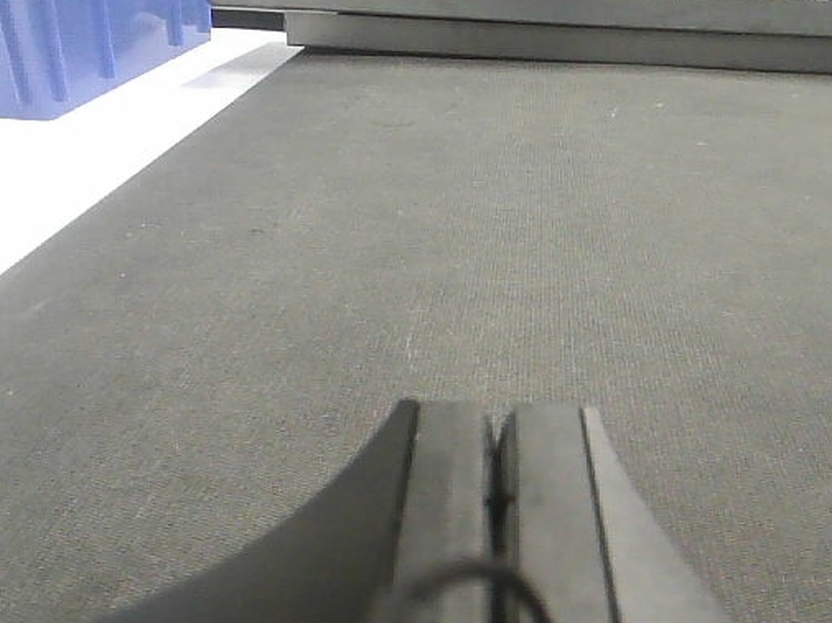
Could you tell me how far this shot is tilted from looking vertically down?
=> 62 degrees.
